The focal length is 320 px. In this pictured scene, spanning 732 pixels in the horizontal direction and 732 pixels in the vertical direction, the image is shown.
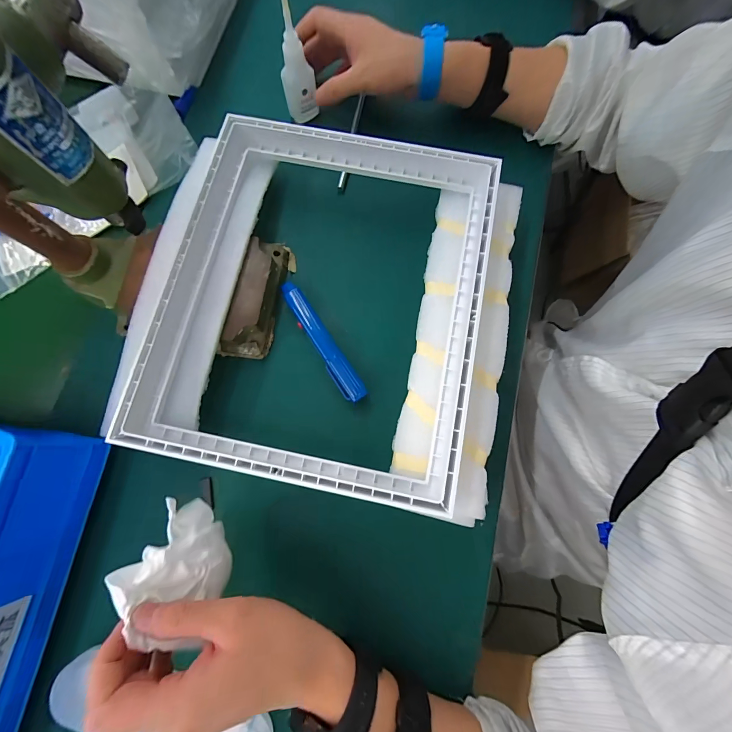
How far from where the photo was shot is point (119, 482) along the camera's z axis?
12.21 inches

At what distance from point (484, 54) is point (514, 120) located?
0.074 meters

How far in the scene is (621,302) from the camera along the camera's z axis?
1.042ft

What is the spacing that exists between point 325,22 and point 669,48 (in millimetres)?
320

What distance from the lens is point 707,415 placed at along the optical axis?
185 millimetres

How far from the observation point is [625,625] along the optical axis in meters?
0.190

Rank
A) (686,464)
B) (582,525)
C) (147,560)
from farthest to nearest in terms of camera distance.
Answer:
1. (582,525)
2. (147,560)
3. (686,464)

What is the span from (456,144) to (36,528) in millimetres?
557

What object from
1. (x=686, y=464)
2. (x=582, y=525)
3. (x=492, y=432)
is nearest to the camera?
(x=686, y=464)

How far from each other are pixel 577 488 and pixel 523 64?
447 mm

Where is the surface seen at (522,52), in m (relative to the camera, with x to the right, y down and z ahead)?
(0.160, -0.320, 0.331)

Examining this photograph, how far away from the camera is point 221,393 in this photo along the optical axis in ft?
1.057

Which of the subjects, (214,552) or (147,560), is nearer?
(147,560)

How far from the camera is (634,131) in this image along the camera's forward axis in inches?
11.56

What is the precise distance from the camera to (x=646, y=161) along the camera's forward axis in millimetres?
286

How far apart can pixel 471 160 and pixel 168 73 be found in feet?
1.165

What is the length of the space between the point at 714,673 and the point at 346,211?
1.454 ft

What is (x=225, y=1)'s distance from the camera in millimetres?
384

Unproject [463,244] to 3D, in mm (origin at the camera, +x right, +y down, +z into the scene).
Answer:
(95, -119, 316)

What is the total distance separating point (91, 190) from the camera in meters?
0.186

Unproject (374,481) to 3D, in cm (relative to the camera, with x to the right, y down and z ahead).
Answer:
(0.7, 9.5, 26.6)

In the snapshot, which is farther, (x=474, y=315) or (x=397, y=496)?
(x=474, y=315)
